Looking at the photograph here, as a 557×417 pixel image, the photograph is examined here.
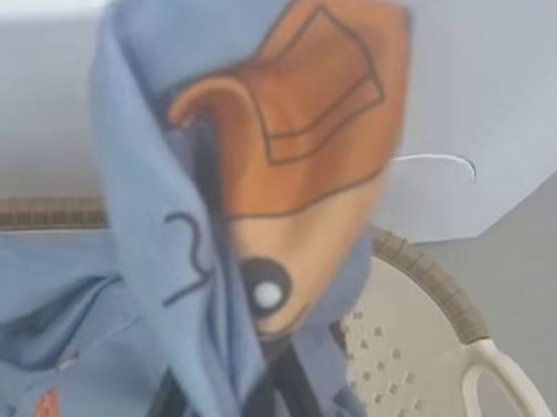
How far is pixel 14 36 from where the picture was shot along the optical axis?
196 millimetres

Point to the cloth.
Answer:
[226,198]

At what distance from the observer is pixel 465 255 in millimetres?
465

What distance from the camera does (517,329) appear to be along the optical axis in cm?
44.9

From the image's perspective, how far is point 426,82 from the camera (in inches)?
10.51

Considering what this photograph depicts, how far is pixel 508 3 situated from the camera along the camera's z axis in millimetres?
235

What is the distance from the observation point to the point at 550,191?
51.3 centimetres

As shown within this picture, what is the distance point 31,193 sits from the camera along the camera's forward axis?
25.7 cm

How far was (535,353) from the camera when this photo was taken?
445 mm
